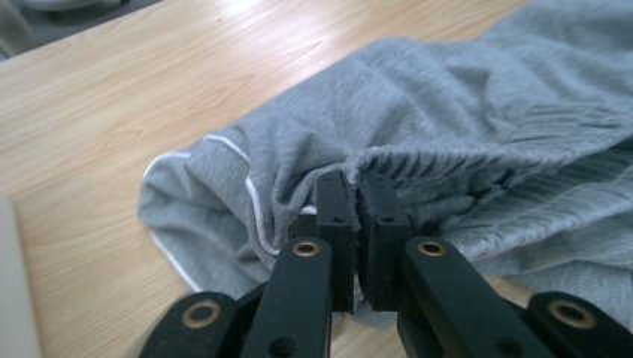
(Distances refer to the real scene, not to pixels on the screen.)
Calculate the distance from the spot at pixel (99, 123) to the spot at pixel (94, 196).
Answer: ~7.3 cm
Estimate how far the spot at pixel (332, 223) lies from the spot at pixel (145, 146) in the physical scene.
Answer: Looks like 20.6 cm.
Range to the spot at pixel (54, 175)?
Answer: Roughly 22.7 cm.
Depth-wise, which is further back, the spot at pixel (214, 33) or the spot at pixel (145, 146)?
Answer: the spot at pixel (214, 33)
